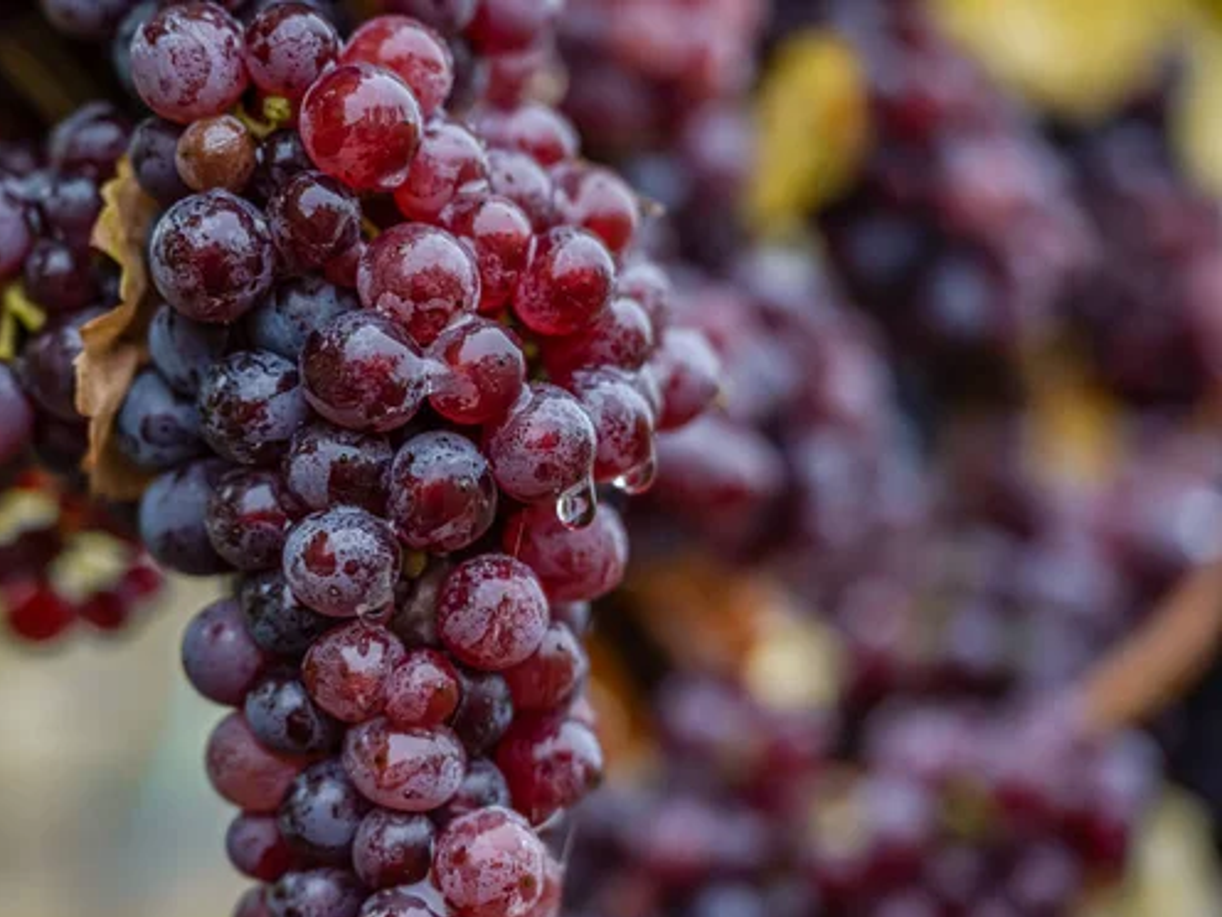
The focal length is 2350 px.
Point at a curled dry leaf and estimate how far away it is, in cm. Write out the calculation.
Position in the image: (117, 336)
Edge pixels: (107, 496), (126, 161)
Apparent span = √((126 − 107)² + (496 − 161)²) = 336 px
True span ≈ 4.0 cm
Distance = focal length × true span ÷ apparent span = 2350 × 4.0 ÷ 336 = 28.0 cm
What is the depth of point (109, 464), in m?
0.288
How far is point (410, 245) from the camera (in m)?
0.257
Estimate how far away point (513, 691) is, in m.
0.270
